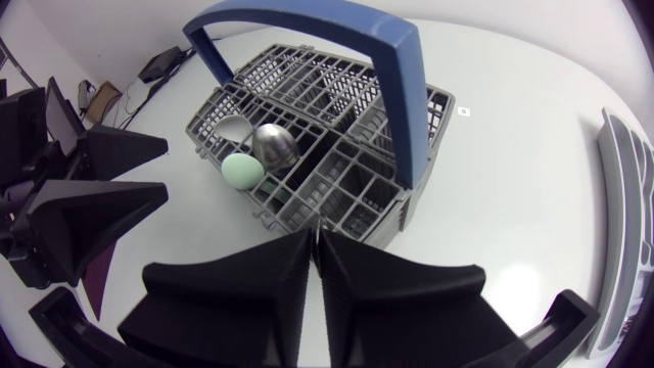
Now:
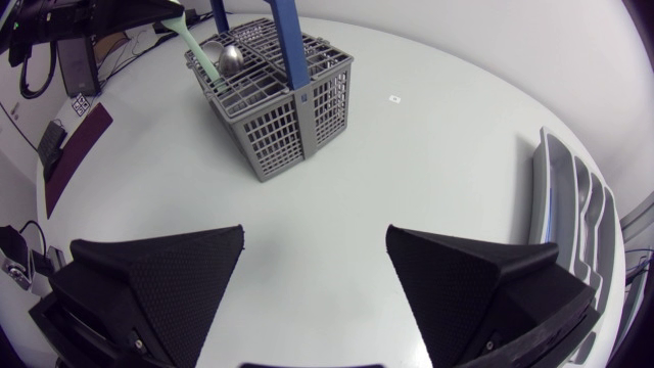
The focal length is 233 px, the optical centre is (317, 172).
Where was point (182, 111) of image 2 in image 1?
[209, 187]
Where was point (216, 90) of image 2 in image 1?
[271, 205]
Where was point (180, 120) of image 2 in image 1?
[211, 199]
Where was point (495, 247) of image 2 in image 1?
on the gripper
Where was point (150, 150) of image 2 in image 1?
[189, 246]
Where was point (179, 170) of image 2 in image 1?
hidden
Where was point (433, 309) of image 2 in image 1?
on the gripper
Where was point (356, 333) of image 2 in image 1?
out of view
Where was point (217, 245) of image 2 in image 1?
on the gripper
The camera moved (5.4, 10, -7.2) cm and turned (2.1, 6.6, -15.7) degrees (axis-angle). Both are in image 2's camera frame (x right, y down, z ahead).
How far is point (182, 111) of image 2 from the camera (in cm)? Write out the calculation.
In image 1: (209, 187)
Lens distortion: too large to triangulate
Depth ~ 38.6 cm
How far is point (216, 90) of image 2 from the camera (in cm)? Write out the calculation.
In image 1: (271, 205)
Lens distortion: too large to triangulate
Depth ~ 21.7 cm
